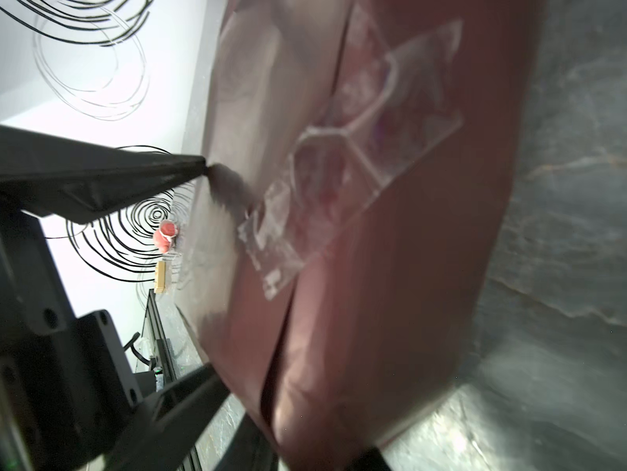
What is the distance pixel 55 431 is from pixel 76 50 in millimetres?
693

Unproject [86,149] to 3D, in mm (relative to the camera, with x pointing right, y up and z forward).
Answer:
(-89, 32, 99)

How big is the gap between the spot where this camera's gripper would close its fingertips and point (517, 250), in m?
0.088

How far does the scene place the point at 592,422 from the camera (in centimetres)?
7.8

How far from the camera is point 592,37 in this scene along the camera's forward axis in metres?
0.088

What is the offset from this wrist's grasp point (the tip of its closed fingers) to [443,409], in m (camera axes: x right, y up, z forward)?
(0.056, -0.014, 0.013)

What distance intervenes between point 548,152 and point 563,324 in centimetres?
5.2

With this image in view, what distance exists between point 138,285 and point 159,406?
65.7cm

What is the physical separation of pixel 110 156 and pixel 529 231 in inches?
6.32

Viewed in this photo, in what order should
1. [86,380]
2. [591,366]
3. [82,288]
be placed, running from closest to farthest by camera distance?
[591,366]
[86,380]
[82,288]

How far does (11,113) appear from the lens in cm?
46.7

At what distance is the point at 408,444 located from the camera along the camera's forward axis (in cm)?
11.6

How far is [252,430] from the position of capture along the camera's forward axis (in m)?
0.066

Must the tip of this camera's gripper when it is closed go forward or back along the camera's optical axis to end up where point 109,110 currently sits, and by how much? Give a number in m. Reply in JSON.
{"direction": "forward", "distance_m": 0.455}

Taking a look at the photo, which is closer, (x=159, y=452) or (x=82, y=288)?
(x=159, y=452)

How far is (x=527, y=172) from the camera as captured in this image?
0.096 m

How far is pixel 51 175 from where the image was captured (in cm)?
9.0

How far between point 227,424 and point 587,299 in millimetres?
278

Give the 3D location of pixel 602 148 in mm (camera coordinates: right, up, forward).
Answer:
(87, 24, 83)

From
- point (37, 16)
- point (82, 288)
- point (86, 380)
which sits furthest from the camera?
point (82, 288)

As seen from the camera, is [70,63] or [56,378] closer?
[56,378]

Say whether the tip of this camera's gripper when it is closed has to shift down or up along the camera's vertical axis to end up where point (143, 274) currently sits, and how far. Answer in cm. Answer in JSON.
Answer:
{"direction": "down", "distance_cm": 4.3}

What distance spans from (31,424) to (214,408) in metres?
0.060

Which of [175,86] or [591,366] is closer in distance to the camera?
[591,366]

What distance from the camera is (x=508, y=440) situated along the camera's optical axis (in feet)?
0.300

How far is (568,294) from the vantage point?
3.35 inches

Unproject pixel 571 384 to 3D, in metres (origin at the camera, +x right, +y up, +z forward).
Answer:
(0.077, -0.041, 0.082)
